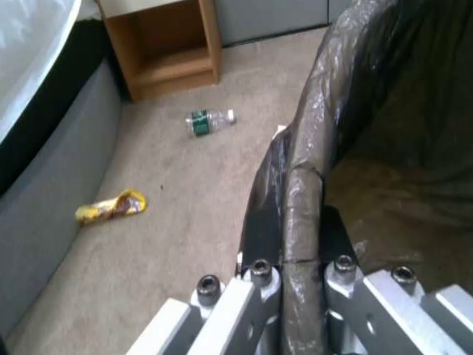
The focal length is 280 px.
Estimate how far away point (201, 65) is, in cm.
119.3
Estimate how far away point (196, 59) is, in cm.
123.8
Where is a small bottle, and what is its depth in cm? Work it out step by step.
Location: (203, 122)
Edge pixels: (188, 125), (234, 114)
Size in pixels = √((234 − 188)² + (125 − 114)²) = 47 px
Actual size ≈ 16.4 cm
Distance from the camera = focal length × actual size ÷ size in pixels = 280 × 16.4 ÷ 47 = 97.7 cm
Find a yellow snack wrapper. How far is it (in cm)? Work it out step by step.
Location: (131, 202)
Edge pixels: (75, 213), (145, 198)
Size in pixels = √((145 − 75)² + (213 − 198)²) = 72 px
Actual size ≈ 19.8 cm
Distance from the camera = focal length × actual size ÷ size in pixels = 280 × 19.8 ÷ 72 = 77.0 cm
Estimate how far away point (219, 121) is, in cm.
98.8
